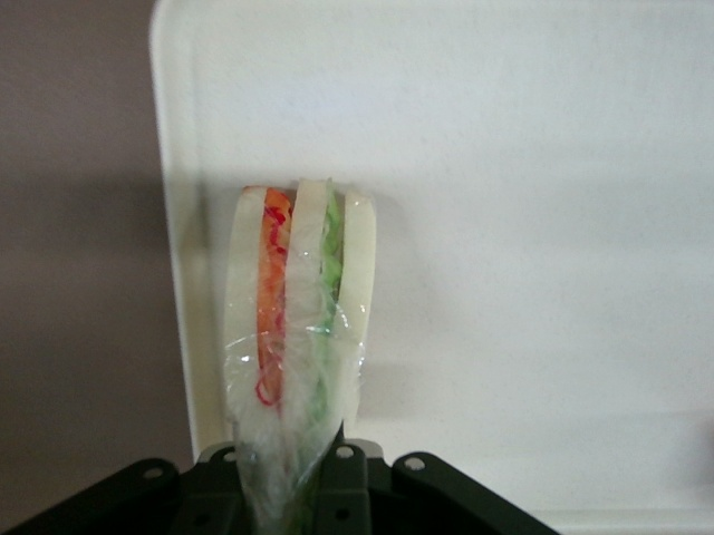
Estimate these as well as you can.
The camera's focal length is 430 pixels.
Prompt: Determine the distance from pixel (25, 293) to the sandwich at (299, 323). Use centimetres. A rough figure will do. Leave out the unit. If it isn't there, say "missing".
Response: 14

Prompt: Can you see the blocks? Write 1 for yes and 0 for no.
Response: 0

